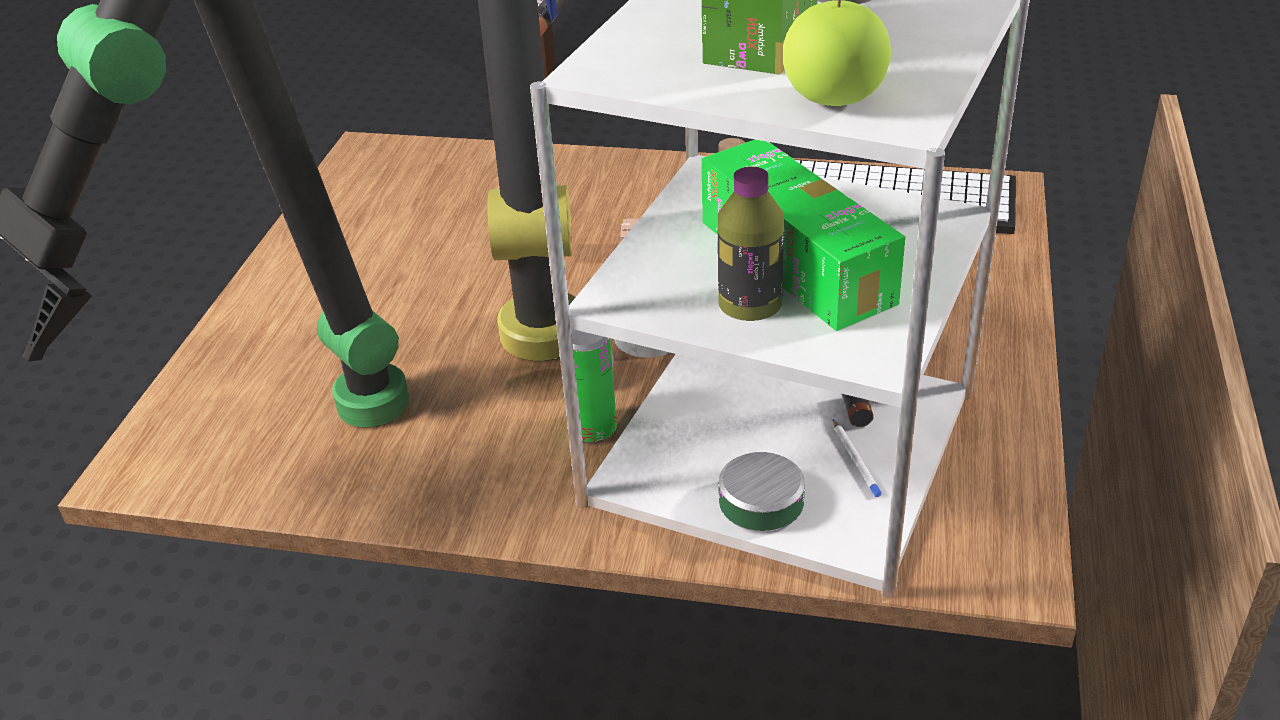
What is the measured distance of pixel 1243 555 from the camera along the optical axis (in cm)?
114.6

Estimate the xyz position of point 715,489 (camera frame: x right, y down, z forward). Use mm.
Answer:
(77, 132, 1325)

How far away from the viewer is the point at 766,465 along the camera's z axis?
129.8 centimetres

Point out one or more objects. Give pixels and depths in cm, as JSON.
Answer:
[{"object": "can", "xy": [761, 491], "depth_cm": 127.0}]

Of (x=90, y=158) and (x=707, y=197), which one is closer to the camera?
(x=90, y=158)

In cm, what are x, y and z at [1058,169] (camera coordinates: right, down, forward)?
(99.2, -45.1, 308.1)

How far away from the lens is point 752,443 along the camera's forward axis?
4.515ft

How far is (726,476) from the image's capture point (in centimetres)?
128.8

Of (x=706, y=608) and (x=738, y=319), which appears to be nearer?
(x=738, y=319)

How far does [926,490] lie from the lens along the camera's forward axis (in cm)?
131.3

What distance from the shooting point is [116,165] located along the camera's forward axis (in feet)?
10.880

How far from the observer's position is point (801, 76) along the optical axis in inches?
37.87

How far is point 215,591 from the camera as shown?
2161mm

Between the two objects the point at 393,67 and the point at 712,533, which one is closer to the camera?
the point at 712,533

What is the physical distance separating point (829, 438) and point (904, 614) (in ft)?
0.744

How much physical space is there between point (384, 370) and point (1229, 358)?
87.8 centimetres

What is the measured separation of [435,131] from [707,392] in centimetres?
212.0

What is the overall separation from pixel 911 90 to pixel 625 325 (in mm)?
328
